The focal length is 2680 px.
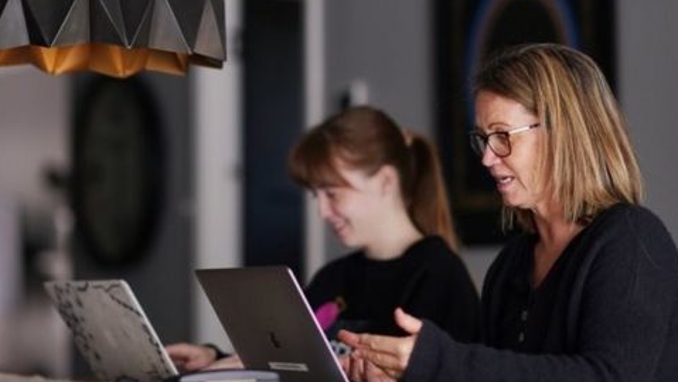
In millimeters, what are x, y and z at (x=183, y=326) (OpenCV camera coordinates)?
(-704, 611, 12090)

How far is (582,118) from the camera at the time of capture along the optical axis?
3.75 metres

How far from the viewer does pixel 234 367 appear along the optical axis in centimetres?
486

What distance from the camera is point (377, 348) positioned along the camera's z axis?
335cm

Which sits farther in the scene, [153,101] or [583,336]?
[153,101]

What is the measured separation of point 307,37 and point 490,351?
5.76 meters

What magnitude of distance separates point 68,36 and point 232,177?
25.1ft

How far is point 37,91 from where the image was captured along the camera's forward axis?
1786 cm

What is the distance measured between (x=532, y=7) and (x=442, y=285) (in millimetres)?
2237

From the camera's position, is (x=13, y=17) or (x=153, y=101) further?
(x=153, y=101)

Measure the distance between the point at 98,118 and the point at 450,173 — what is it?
6215 millimetres

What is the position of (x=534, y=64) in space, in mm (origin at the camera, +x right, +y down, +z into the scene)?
(278, -180, 3812)

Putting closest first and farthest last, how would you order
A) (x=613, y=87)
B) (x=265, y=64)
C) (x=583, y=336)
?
(x=583, y=336) < (x=613, y=87) < (x=265, y=64)

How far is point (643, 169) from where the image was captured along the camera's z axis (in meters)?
6.38

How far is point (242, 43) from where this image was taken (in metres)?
11.3

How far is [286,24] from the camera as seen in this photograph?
37.7 feet

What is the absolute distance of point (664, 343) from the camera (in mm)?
3570

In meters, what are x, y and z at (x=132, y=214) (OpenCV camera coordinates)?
(-1.00, 0.11, 12.97)

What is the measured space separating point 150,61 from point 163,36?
650mm

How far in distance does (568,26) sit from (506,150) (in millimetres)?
3139

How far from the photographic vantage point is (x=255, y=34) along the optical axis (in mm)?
11409

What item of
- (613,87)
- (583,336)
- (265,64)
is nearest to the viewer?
(583,336)

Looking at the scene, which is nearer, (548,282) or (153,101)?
(548,282)
